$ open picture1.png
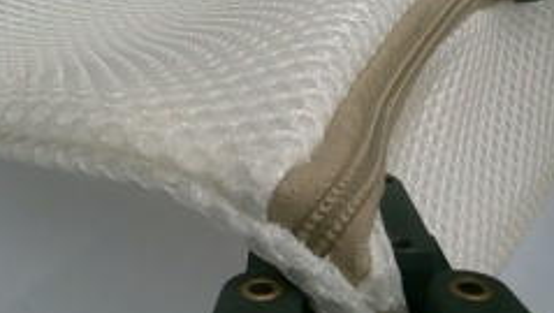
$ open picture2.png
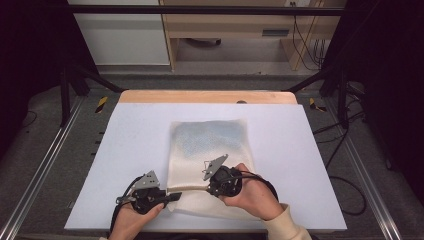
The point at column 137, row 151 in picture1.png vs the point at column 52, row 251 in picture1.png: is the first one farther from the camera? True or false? False
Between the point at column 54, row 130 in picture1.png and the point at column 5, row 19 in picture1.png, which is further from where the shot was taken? The point at column 5, row 19 in picture1.png
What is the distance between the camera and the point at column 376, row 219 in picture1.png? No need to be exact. Around 8 centimeters
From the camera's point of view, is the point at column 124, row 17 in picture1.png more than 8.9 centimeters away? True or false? True
